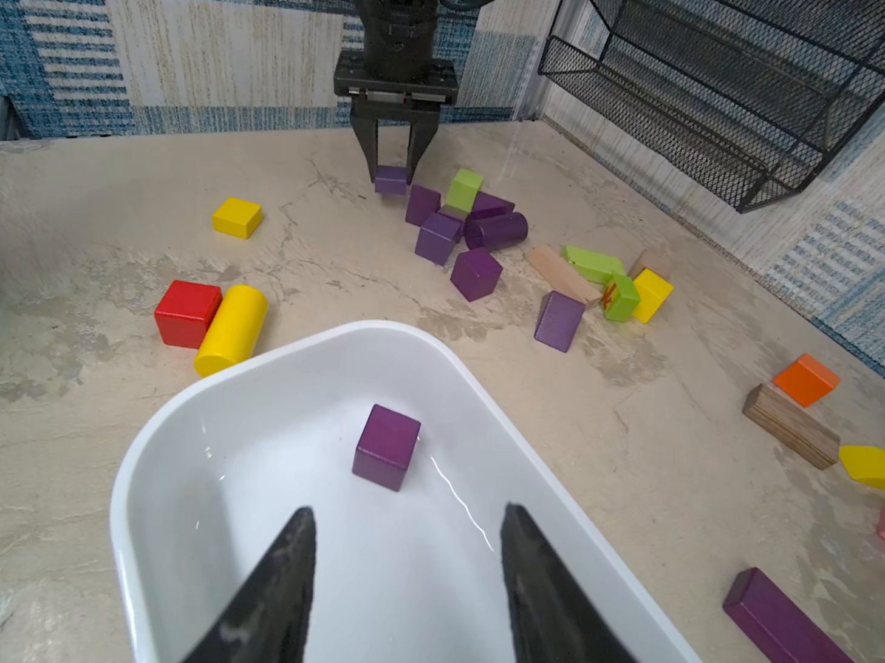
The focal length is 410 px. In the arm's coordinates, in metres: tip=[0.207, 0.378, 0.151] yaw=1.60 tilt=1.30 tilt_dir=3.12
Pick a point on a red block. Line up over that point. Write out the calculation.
Red block: at (188, 308)
Going straight down, the gripper lands at: (352, 658)
Offset right in the image: about -0.125 m
Offset up in the image: about 0.152 m
Image right, in the arm's axes = (cos(yaw), sin(yaw)) = (cos(1.60), sin(1.60)) = (-0.029, 1.000)
Image up, in the arm's axes = (-sin(yaw), cos(yaw)) = (-1.000, -0.029)
Move = offset right * image right + offset up * image up = -0.125 * (-0.029, 1.000) + 0.152 * (-1.000, -0.029) = (-0.148, -0.129) m
Goal = tip + move = (0.207, 0.378) + (-0.148, -0.129) = (0.059, 0.249) m
Length of the move = sqrt((-0.148)^2 + (-0.129)^2) = 0.196 m
Lined up already (within 0.02 m)? 0.196 >= 0.02, so no
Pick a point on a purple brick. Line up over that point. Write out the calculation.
Purple brick: at (387, 441)
Going straight down, the gripper lands at: (352, 658)
Offset right in the image: about 0.005 m
Offset up in the image: about 0.082 m
Image right, in the arm's axes = (cos(yaw), sin(yaw)) = (cos(1.60), sin(1.60)) = (-0.029, 1.000)
Image up, in the arm's axes = (-sin(yaw), cos(yaw)) = (-1.000, -0.029)
Move = offset right * image right + offset up * image up = 0.005 * (-0.029, 1.000) + 0.082 * (-1.000, -0.029) = (-0.082, 0.003) m
Goal = tip + move = (0.207, 0.378) + (-0.082, 0.003) = (0.125, 0.381) m
Length of the move = sqrt((-0.082)^2 + 0.003^2) = 0.082 m
Lined up already (within 0.02 m)? 0.082 >= 0.02, so no
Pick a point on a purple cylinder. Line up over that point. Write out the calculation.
Purple cylinder: at (500, 232)
Going straight down, the gripper lands at: (352, 658)
Offset right in the image: about 0.104 m
Offset up in the image: about 0.301 m
Image right, in the arm's axes = (cos(yaw), sin(yaw)) = (cos(1.60), sin(1.60)) = (-0.029, 1.000)
Image up, in the arm's axes = (-sin(yaw), cos(yaw)) = (-1.000, -0.029)
Move = offset right * image right + offset up * image up = 0.104 * (-0.029, 1.000) + 0.301 * (-1.000, -0.029) = (-0.304, 0.095) m
Goal = tip + move = (0.207, 0.378) + (-0.304, 0.095) = (-0.097, 0.473) m
Length of the move = sqrt((-0.304)^2 + 0.095^2) = 0.318 m
Lined up already (within 0.02 m)? 0.318 >= 0.02, so no
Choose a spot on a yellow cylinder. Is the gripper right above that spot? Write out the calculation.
Yellow cylinder: at (232, 333)
Going straight down, the gripper lands at: (352, 658)
Offset right in the image: about -0.094 m
Offset up in the image: about 0.140 m
Image right, in the arm's axes = (cos(yaw), sin(yaw)) = (cos(1.60), sin(1.60)) = (-0.029, 1.000)
Image up, in the arm's axes = (-sin(yaw), cos(yaw)) = (-1.000, -0.029)
Move = offset right * image right + offset up * image up = -0.094 * (-0.029, 1.000) + 0.140 * (-1.000, -0.029) = (-0.137, -0.098) m
Goal = tip + move = (0.207, 0.378) + (-0.137, -0.098) = (0.070, 0.280) m
Length of the move = sqrt((-0.137)^2 + (-0.098)^2) = 0.168 m
Lined up (within 0.02 m)? 0.168 >= 0.02, so no
